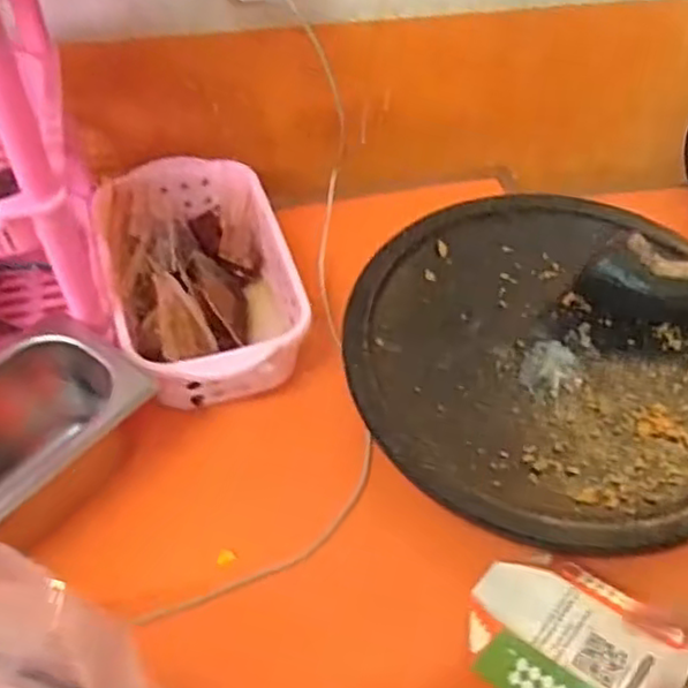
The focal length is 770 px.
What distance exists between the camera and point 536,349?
640 mm

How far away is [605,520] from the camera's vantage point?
51.2 centimetres

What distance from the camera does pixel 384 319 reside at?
0.633m

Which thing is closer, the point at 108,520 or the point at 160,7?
the point at 108,520

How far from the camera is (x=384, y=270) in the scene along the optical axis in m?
0.660

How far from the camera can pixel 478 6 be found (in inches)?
30.06

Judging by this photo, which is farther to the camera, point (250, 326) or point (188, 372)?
point (250, 326)

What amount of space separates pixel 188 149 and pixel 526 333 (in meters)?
0.402

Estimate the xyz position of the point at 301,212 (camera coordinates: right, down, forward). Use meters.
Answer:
(-0.044, -0.135, 0.800)

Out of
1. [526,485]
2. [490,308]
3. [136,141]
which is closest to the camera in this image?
[526,485]

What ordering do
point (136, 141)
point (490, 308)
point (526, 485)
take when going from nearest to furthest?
point (526, 485) → point (490, 308) → point (136, 141)

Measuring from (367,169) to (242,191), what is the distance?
272 millimetres

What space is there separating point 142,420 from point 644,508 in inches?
14.79

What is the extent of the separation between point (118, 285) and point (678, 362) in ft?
1.510

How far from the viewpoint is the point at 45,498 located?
0.548 metres

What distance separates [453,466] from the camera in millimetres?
547

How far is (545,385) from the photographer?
2.016 ft

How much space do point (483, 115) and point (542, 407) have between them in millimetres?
435

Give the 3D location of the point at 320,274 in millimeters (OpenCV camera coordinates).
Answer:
(-20, -62, 696)

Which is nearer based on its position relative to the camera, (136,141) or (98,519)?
(98,519)

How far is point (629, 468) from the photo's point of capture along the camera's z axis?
55.9 centimetres

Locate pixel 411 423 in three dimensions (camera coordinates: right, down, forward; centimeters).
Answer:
(5.1, 5.9, 56.9)

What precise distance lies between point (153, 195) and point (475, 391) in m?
0.336
